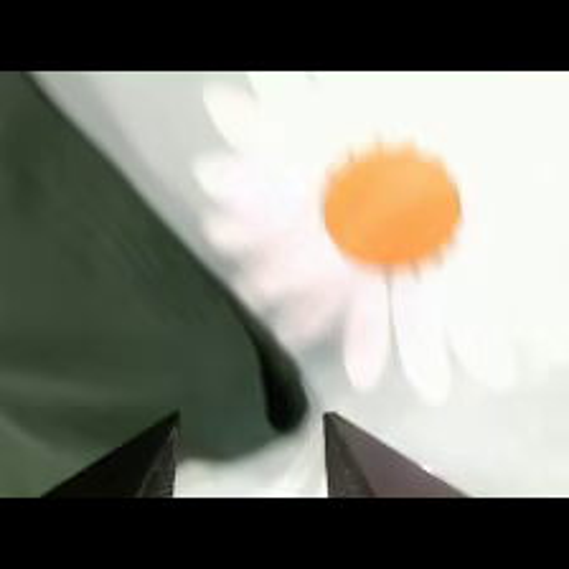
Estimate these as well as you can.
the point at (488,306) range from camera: 0.172m
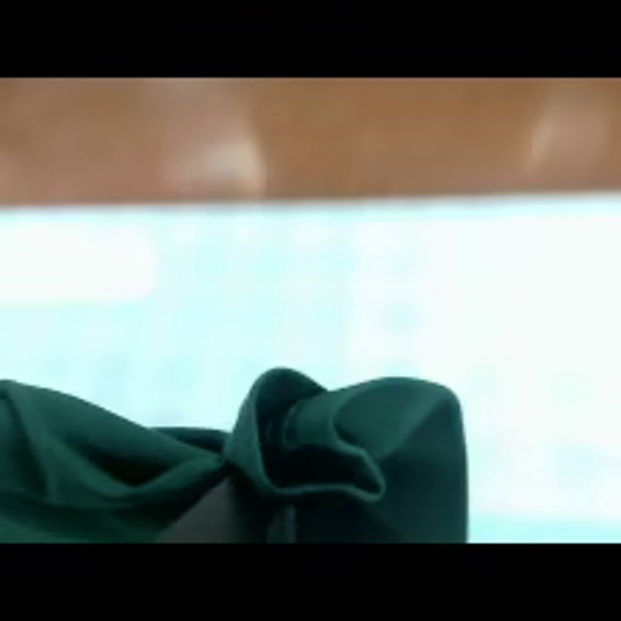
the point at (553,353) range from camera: 0.622m
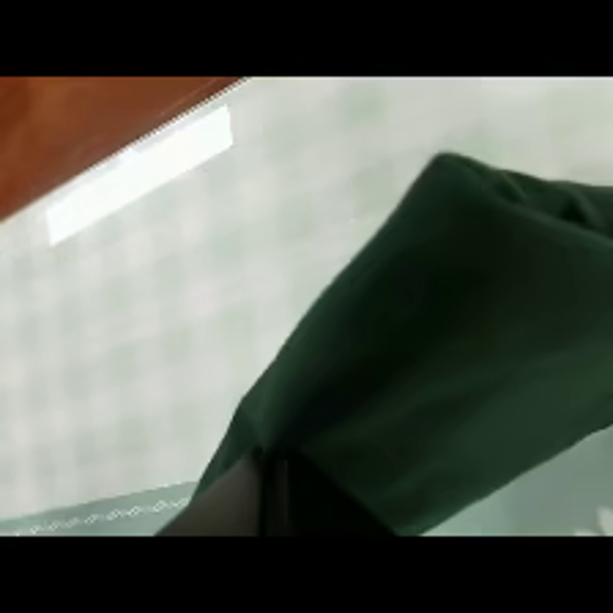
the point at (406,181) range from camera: 0.522m
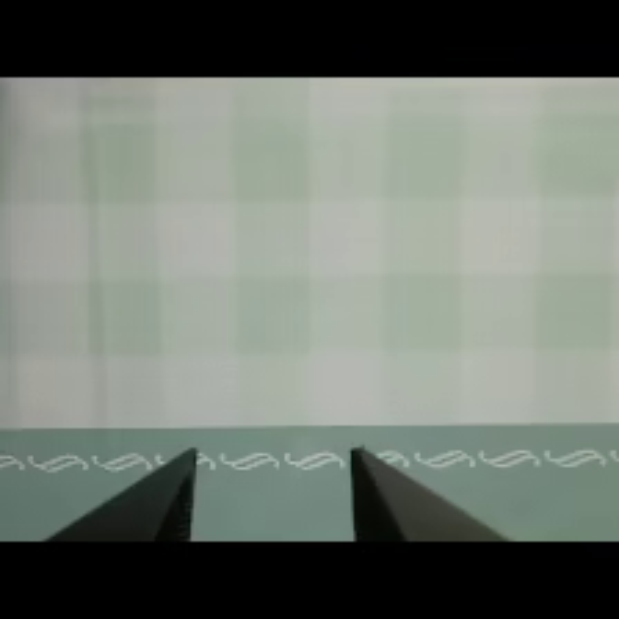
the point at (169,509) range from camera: 0.156m
